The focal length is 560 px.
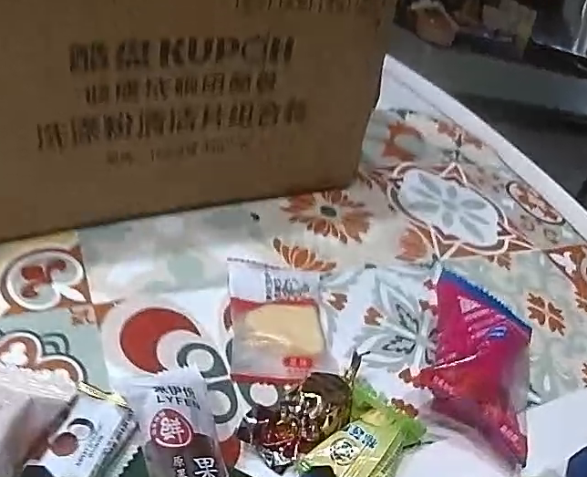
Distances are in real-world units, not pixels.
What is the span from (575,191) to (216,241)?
248.4cm

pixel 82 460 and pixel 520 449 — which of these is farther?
pixel 520 449

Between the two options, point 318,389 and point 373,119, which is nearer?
point 318,389

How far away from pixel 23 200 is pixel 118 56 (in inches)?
3.11

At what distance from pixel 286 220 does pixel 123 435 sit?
0.160 m

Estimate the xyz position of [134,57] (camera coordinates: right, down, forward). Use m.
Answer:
(-0.063, -0.078, 0.221)

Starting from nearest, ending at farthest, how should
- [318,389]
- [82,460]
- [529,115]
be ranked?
[82,460] < [318,389] < [529,115]

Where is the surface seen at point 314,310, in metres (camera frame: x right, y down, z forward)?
(0.009, 0.030, 0.234)

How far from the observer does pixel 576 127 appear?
3004 mm

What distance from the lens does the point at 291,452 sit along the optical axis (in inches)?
7.09

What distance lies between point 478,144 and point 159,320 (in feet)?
1.094

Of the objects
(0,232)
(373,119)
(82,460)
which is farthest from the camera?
(373,119)

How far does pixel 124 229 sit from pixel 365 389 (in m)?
0.144

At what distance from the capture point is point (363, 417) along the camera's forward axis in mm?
190

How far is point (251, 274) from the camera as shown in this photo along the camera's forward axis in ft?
0.798

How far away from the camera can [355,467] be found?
6.95 inches

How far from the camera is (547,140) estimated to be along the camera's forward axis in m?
2.785

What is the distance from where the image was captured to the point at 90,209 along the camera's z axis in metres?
0.257

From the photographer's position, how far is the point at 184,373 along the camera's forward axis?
184 millimetres

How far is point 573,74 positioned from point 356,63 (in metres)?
2.933

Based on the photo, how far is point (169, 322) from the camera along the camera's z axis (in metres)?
0.226

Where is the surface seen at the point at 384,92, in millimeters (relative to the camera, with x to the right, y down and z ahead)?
(87, -135, 505)

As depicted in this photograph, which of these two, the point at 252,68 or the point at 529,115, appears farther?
the point at 529,115
